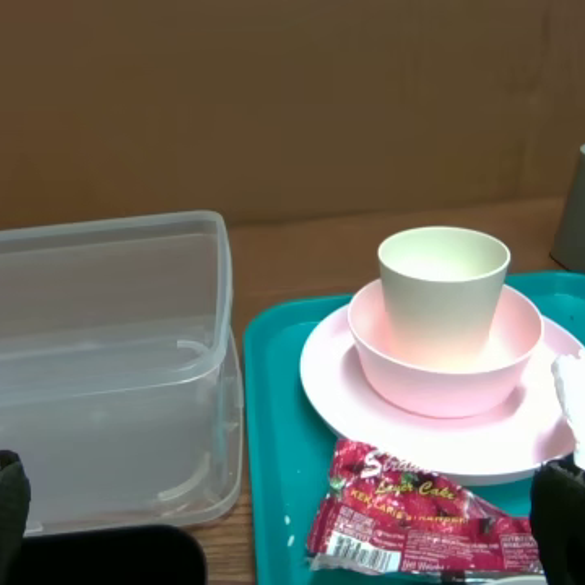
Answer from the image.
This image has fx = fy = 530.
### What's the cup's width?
I'd put it at 7 centimeters.

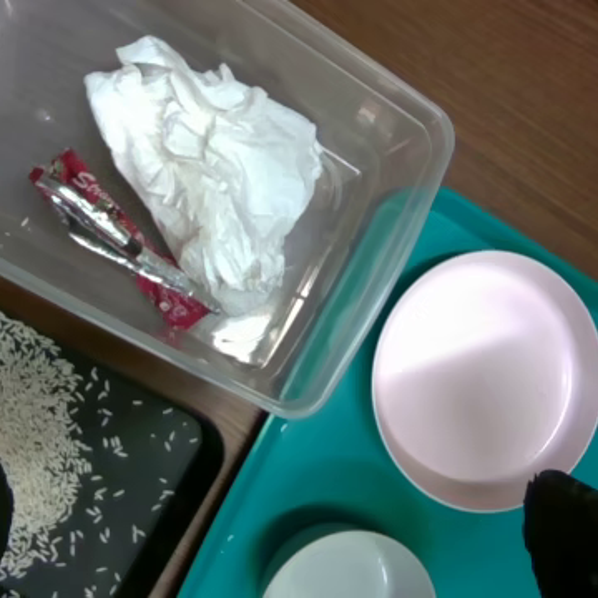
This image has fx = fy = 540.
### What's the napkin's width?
I'd put it at 11 centimeters.

